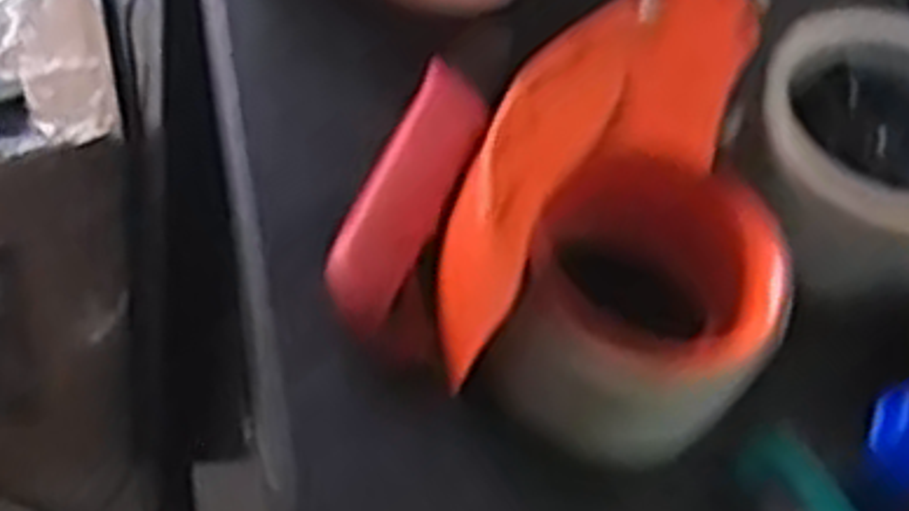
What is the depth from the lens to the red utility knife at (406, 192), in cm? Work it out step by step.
Opposite edges: (437, 59), (372, 338)
True size parallel to the image plane ≈ 9.9 cm
Apparent size = √((437 − 372)² + (338 − 59)²) = 286 px
Focal length ≈ 1480 px
Distance from the camera = focal length × true size / apparent size = 1480 × 9.9 / 286 = 51.2 cm
